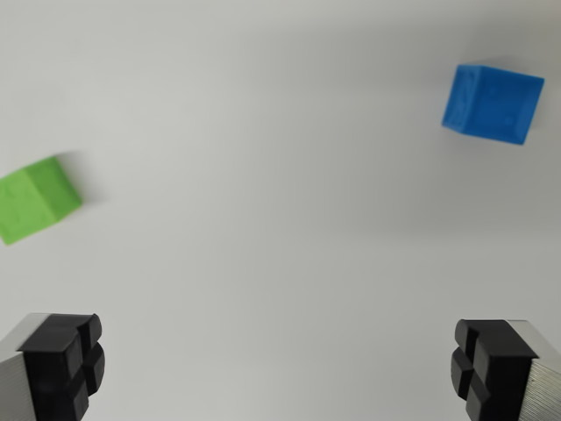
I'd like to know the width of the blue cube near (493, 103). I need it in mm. Around 69 millimeters, I'd say.
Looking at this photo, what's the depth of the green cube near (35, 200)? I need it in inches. About 15.2 inches.
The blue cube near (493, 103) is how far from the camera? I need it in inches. It's 14.0 inches away.
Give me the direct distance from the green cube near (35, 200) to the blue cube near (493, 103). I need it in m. Somewhere around 0.389 meters.
